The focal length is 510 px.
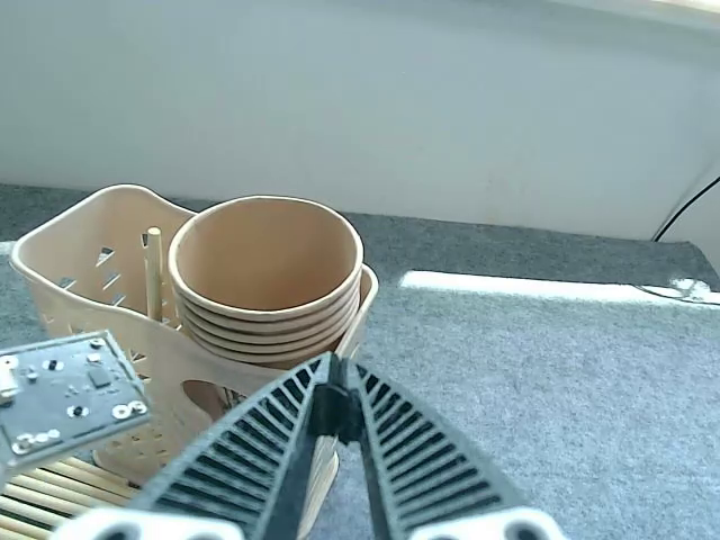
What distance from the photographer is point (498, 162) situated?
53.5cm

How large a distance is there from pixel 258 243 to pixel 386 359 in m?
0.200

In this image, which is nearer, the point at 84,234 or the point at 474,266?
the point at 84,234

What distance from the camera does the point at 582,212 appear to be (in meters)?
0.583

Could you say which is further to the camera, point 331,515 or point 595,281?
point 595,281

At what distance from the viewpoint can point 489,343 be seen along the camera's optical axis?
43.4cm

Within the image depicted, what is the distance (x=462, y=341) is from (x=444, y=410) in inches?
2.95

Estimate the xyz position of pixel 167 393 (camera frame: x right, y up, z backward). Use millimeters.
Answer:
(-90, -54, -223)

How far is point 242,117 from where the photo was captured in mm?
487

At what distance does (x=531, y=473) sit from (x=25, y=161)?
0.535 m

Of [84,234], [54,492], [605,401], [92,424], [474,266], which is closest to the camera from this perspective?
[92,424]

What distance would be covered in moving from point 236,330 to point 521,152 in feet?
1.410

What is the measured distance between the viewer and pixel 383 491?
88 mm

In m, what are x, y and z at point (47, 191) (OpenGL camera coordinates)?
(-0.322, 0.078, -0.504)

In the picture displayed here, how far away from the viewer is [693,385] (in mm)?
433

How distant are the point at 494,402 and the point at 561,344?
0.335ft

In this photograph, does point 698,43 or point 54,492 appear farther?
point 698,43

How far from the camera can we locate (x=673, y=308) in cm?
51.2

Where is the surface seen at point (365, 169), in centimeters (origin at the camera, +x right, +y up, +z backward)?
(-0.8, 10.7, -53.1)

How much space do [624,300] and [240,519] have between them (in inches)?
20.03

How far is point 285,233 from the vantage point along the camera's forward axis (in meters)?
0.229

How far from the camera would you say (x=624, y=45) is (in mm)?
464

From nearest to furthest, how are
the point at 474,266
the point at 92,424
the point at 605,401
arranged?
the point at 92,424 < the point at 605,401 < the point at 474,266
